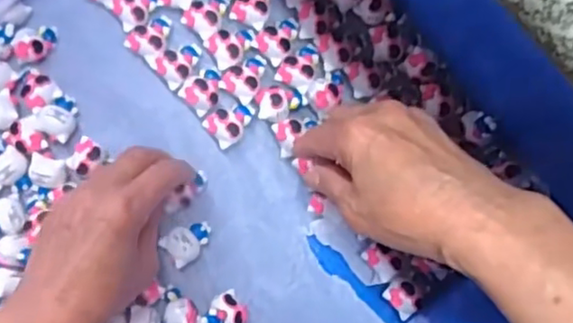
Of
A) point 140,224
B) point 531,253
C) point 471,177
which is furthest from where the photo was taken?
point 140,224

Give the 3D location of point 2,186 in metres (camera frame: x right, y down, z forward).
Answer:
(-0.200, 0.017, 0.452)

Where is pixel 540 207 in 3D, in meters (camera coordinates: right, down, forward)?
(0.115, 0.021, 0.292)

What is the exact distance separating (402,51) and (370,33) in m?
0.026

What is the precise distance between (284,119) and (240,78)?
4.2 cm

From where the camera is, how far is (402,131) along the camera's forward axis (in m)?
0.324

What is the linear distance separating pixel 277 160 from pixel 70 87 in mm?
161

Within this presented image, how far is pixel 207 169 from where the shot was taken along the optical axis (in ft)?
1.502

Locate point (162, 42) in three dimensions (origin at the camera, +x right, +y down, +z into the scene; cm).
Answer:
(-8.7, -8.3, 45.3)

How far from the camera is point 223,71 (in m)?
0.452

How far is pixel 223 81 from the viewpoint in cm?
45.3

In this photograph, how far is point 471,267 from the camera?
0.286 metres

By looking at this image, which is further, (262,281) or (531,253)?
(262,281)

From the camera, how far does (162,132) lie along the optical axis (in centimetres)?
46.1

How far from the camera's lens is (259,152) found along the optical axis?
0.457 metres

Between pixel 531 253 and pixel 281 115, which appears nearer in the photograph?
pixel 531 253

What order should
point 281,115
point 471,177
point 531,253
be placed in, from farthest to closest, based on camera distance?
1. point 281,115
2. point 471,177
3. point 531,253

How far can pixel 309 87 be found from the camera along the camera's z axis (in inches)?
17.60

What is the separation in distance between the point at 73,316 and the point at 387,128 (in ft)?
0.653

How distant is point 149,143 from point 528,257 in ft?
0.920

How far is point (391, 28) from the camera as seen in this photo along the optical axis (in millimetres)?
444

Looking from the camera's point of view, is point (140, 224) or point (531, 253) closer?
point (531, 253)

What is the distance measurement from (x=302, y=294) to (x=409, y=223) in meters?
0.168
